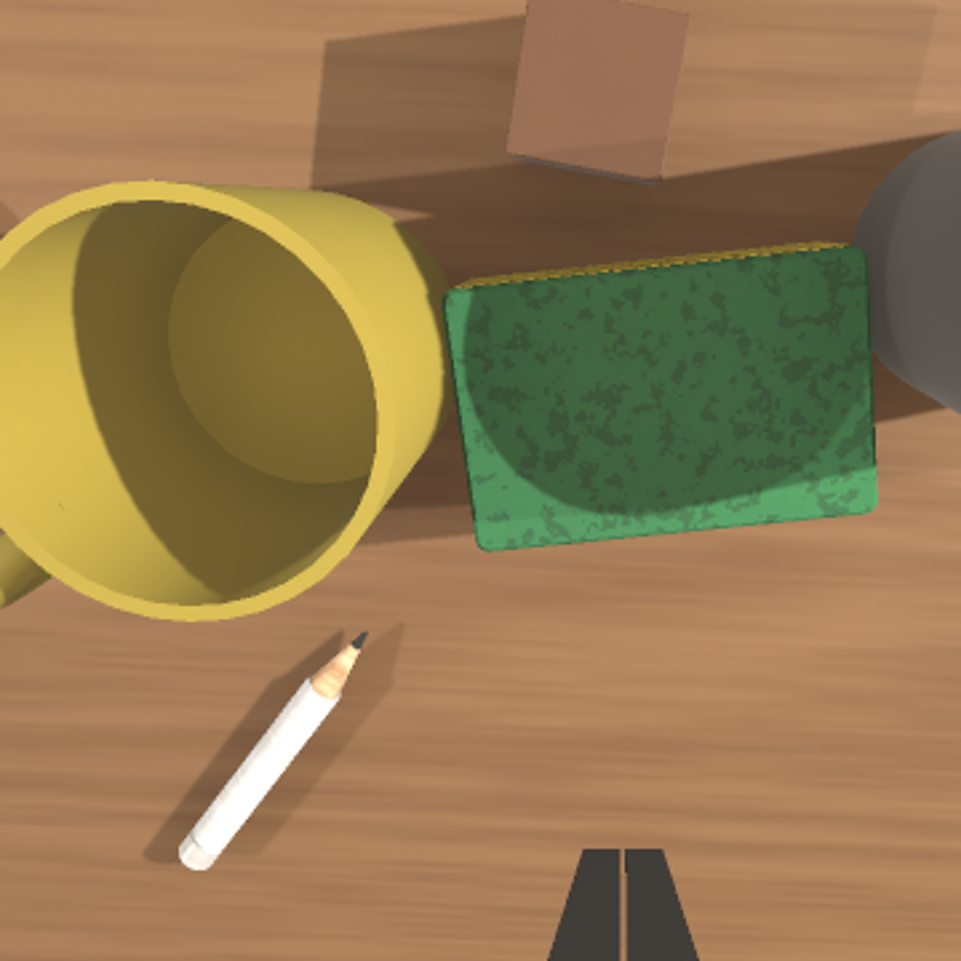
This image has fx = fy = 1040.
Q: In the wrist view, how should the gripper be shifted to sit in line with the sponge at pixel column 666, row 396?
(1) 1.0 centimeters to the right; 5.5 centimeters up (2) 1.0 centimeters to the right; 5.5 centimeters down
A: (1) 1.0 centimeters to the right; 5.5 centimeters up
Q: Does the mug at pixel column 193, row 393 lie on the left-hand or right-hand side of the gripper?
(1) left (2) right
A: (1) left
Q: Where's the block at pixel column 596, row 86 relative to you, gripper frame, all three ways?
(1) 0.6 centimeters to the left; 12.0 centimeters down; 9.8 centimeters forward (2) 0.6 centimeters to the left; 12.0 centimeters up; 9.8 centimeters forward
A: (2) 0.6 centimeters to the left; 12.0 centimeters up; 9.8 centimeters forward
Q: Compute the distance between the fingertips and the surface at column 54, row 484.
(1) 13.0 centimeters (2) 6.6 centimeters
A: (1) 13.0 centimeters
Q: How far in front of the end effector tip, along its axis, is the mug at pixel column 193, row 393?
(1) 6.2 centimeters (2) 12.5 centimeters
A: (2) 12.5 centimeters
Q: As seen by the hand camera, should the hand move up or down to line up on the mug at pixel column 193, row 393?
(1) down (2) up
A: (2) up
